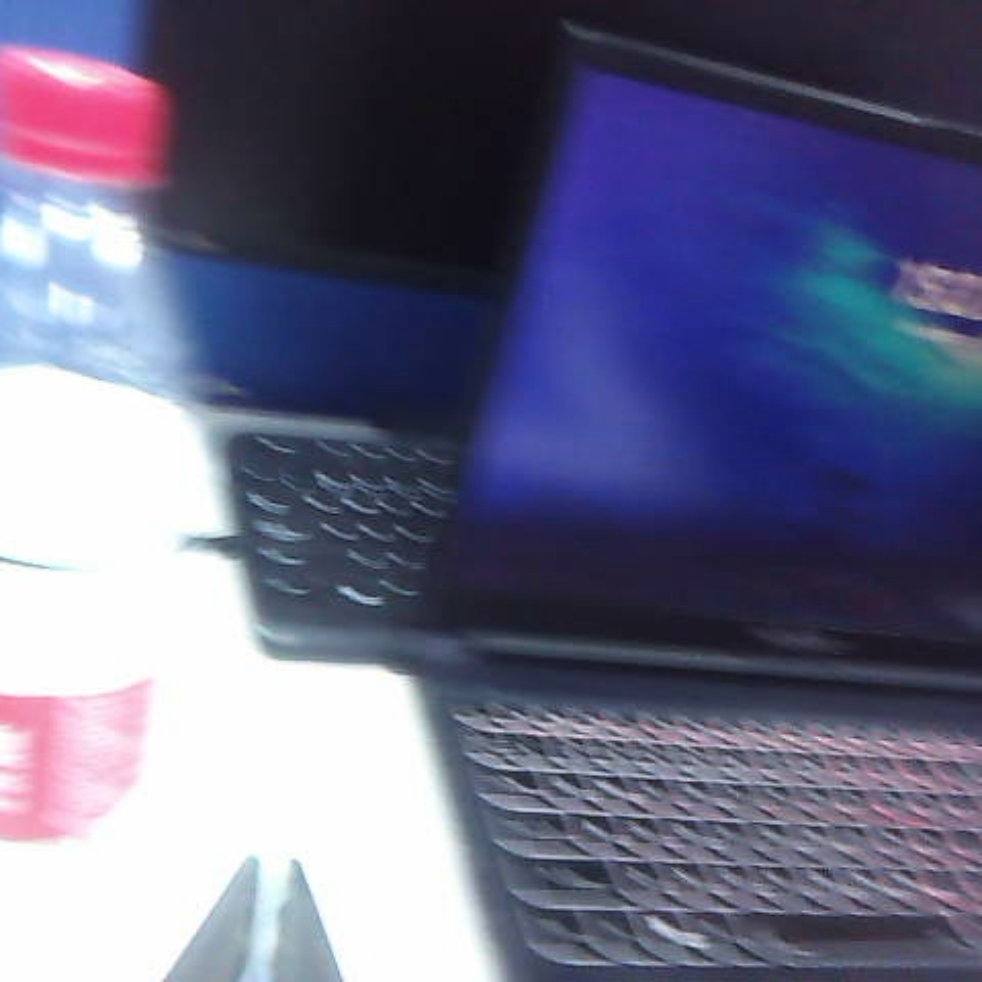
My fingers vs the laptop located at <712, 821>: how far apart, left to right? Lining my fingers up with the laptop located at <712, 821> takes a sideways move of 13.6 centimetres right.
